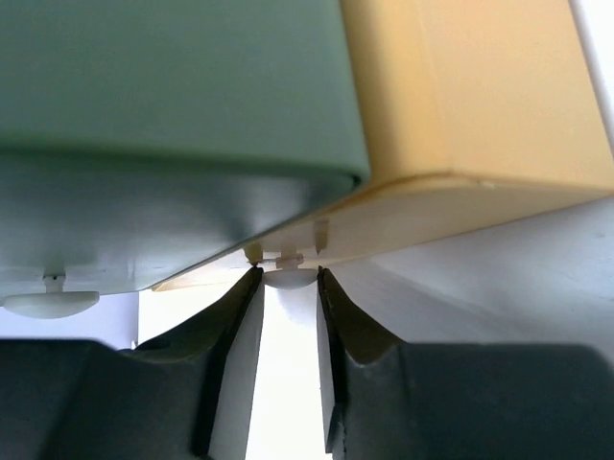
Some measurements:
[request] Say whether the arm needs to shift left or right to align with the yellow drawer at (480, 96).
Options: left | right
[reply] right
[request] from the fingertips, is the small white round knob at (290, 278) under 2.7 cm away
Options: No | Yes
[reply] Yes
